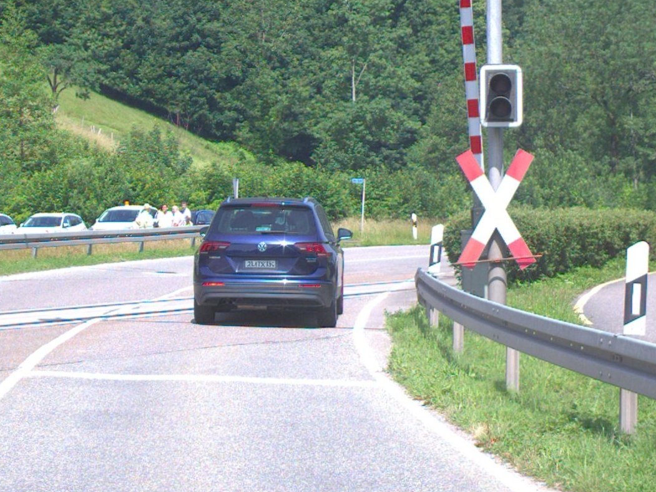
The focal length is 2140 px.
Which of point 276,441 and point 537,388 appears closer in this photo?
point 276,441

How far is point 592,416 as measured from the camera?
564 inches

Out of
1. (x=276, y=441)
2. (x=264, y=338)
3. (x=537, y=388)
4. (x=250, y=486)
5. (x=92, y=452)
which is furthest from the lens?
(x=264, y=338)

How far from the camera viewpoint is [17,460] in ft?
41.5

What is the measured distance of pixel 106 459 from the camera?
1286 cm

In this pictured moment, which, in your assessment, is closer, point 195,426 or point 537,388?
point 195,426

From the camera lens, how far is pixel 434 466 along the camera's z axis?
511 inches

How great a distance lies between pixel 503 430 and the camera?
14.6 meters

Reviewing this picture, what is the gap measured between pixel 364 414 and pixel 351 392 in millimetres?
2179

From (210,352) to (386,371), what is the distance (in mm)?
2332

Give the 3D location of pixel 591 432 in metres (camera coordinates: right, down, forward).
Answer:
(1.67, 1.18, 13.73)

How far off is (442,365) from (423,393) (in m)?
1.61

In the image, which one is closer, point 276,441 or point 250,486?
point 250,486

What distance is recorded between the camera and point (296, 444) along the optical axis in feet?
46.0

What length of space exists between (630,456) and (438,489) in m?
1.09

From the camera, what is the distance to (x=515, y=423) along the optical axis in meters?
14.8

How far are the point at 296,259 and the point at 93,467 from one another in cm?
1350

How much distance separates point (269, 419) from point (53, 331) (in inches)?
379

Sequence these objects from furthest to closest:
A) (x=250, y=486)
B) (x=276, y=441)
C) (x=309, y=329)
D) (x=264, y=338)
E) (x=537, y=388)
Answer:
(x=309, y=329), (x=264, y=338), (x=537, y=388), (x=276, y=441), (x=250, y=486)

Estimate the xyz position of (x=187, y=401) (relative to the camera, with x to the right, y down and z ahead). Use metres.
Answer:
(-1.11, 1.22, 16.88)

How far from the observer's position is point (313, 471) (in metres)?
12.6

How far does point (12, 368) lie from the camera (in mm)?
19510

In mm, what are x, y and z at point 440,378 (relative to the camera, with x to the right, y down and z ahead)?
(987, 1152, 18759)
